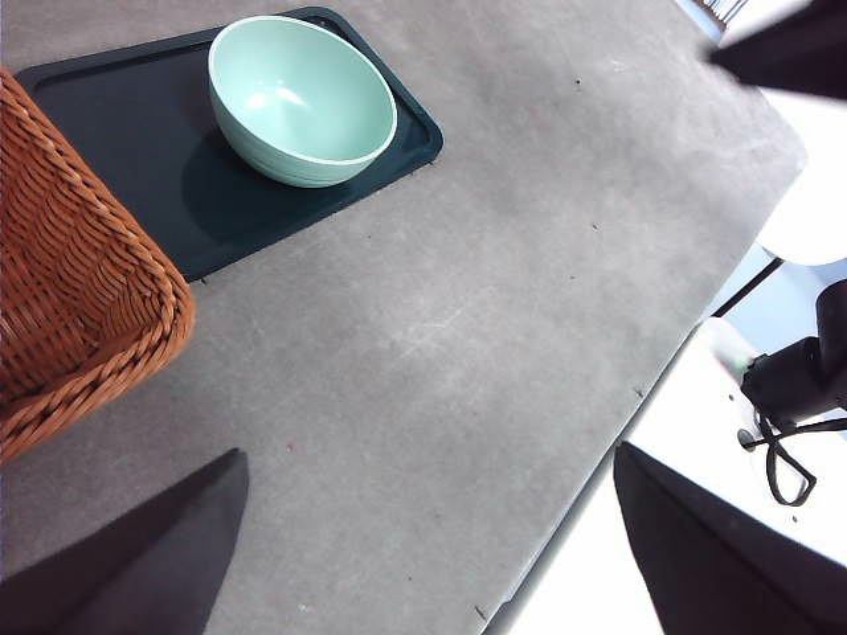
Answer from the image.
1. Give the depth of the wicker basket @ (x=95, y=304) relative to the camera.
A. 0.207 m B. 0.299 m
B.
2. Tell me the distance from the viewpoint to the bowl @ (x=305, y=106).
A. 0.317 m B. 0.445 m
B.
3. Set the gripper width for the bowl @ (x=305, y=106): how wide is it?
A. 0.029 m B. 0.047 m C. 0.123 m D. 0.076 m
C.
